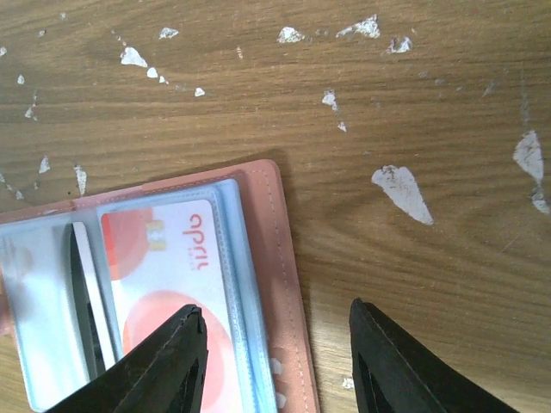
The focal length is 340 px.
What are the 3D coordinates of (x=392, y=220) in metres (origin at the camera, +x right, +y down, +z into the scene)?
(0.036, 0.004, 0.106)

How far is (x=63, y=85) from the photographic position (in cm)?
14.9

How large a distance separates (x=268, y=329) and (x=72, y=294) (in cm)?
8.9

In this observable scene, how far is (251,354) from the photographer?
0.386ft

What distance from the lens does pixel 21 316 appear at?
16.0cm

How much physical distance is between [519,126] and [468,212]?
27mm

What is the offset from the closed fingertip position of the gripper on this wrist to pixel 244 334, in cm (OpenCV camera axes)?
(-1.2, 1.1, 2.2)

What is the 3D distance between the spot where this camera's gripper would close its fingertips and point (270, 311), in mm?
29

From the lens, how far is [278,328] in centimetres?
12.4

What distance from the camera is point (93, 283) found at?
0.142 m

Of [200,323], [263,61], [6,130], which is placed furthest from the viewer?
[6,130]

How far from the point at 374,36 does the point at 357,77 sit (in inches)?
0.50

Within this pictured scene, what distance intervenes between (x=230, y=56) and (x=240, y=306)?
0.088m

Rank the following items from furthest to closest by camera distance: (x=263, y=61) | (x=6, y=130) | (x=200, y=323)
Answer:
(x=6, y=130)
(x=263, y=61)
(x=200, y=323)

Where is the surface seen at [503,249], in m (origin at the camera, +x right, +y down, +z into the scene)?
(0.065, 0.012, 0.096)

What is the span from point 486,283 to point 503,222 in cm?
1.9

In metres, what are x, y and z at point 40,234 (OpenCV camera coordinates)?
(-0.106, 0.012, 0.150)

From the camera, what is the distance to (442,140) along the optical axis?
0.099 meters

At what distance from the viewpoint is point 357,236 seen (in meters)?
0.110

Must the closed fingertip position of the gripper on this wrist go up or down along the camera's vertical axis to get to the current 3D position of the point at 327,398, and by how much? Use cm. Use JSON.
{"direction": "down", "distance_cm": 3.6}

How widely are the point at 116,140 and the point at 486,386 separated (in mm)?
161

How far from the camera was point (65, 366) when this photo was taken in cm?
15.3

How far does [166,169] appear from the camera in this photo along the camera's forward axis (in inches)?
5.28

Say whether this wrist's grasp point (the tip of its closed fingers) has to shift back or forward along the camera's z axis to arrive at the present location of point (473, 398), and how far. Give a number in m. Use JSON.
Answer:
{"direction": "back", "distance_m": 0.044}

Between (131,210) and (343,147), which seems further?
(131,210)

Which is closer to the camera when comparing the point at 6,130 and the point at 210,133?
the point at 210,133

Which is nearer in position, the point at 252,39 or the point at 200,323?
the point at 200,323
